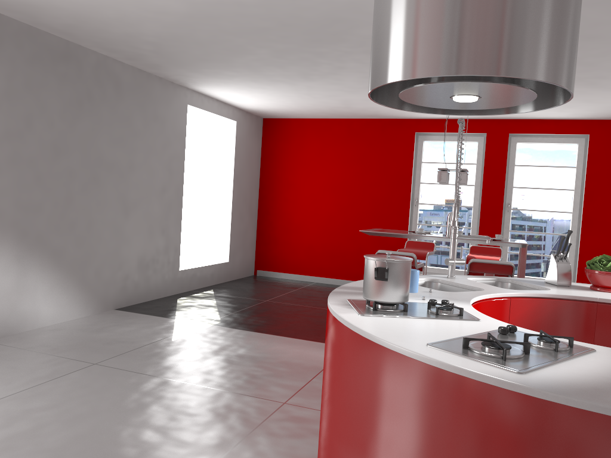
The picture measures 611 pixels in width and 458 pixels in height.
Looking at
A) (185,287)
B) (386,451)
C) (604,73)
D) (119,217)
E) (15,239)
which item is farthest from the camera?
(185,287)

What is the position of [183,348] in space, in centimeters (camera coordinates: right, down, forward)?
(-101, 99, 438)

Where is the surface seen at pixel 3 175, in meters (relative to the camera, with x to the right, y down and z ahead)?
(-2.44, -0.43, 4.28)

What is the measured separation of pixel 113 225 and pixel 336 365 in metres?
4.24

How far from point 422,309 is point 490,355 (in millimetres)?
619

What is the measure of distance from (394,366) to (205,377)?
247cm

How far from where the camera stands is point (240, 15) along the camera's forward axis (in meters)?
3.86

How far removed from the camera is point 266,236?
873 cm

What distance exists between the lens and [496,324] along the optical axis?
191cm

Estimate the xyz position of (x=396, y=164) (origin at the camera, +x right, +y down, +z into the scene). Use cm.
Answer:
(137, -96, 794)

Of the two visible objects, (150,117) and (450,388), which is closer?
(450,388)

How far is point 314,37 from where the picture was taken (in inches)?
168

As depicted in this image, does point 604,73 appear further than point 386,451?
Yes

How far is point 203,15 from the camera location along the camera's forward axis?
390 cm

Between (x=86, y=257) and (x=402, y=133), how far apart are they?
4.81 m

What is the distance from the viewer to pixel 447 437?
138 cm

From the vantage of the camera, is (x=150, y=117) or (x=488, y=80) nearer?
(x=488, y=80)

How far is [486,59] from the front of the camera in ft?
4.73

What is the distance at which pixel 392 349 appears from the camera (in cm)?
154

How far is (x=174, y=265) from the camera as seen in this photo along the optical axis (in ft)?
21.8

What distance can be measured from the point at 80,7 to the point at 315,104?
12.3ft

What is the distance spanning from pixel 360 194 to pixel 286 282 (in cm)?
178

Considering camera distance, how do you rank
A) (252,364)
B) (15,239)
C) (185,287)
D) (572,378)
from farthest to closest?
(185,287) → (15,239) → (252,364) → (572,378)
